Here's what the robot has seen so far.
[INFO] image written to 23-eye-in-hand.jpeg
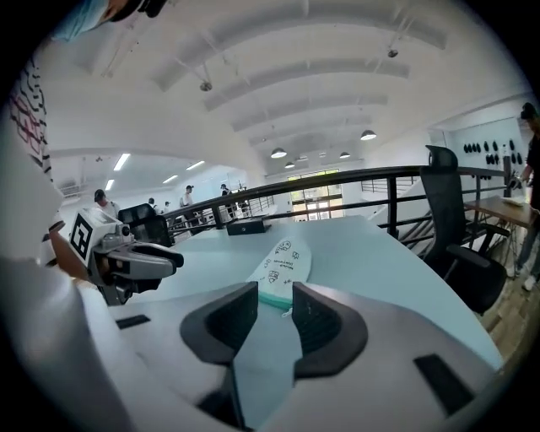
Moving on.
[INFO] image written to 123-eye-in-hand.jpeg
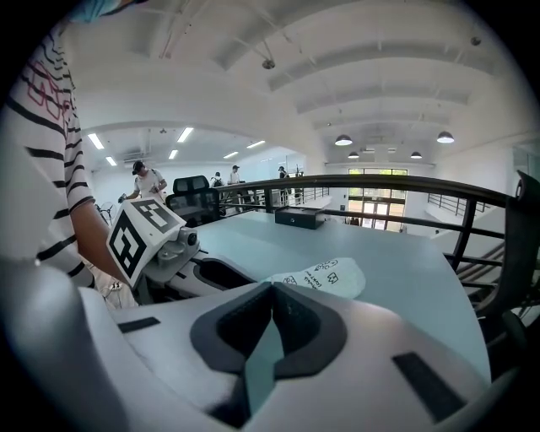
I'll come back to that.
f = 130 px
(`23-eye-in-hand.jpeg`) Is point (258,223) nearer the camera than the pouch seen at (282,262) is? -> No.
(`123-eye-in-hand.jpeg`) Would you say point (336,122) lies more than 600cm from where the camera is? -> No.
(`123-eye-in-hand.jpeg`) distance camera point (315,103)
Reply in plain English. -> 309.3cm, roughly.
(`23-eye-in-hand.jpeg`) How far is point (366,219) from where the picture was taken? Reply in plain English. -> Point (366,219) sits about 59.8cm away.
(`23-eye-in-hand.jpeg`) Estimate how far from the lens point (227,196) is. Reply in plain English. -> Close to 96.3cm.
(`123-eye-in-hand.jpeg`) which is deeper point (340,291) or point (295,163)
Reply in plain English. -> Point (295,163) is further.
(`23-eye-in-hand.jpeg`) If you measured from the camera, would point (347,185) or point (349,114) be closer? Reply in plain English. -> Point (349,114) is in front.
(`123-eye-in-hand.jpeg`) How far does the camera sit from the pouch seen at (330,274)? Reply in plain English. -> It's roughly 21.6cm from the lens.
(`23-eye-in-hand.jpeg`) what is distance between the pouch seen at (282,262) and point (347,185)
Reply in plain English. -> Looks like 741.4cm.
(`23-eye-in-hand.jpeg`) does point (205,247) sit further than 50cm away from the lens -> Yes.
